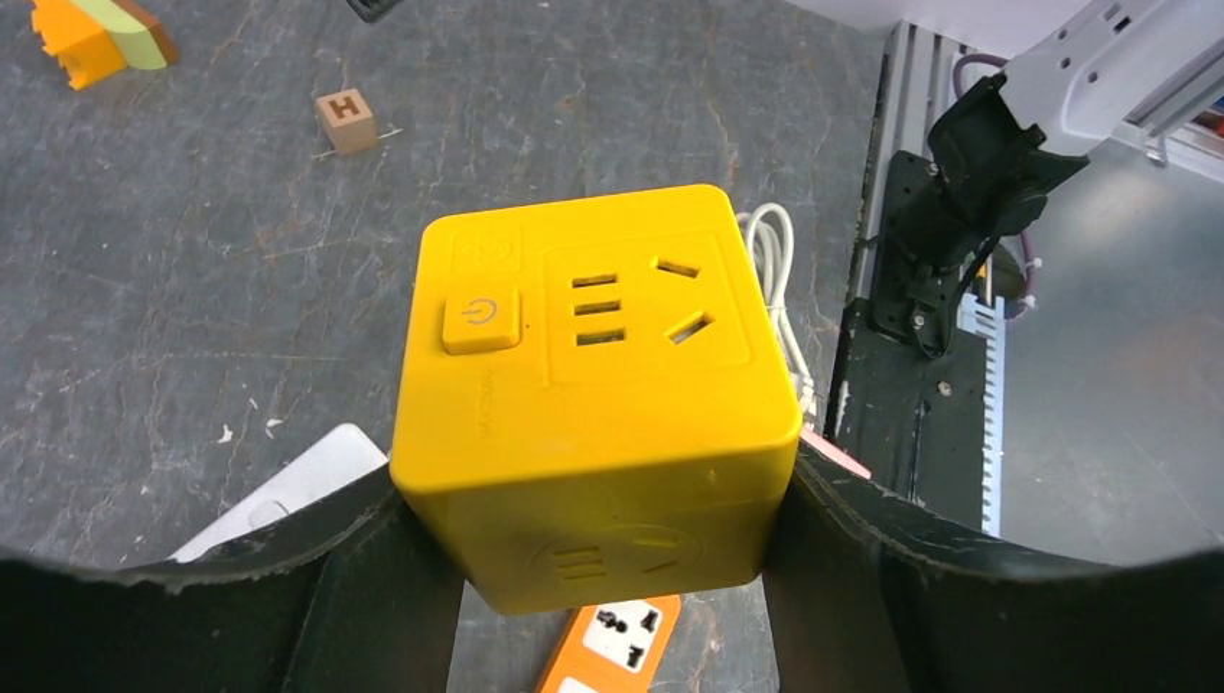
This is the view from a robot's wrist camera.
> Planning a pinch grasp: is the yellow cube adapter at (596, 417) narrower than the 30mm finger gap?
no
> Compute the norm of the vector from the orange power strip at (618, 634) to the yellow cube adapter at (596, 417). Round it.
Around 11in.
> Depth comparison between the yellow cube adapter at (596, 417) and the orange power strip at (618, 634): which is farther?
The farther one is the orange power strip.
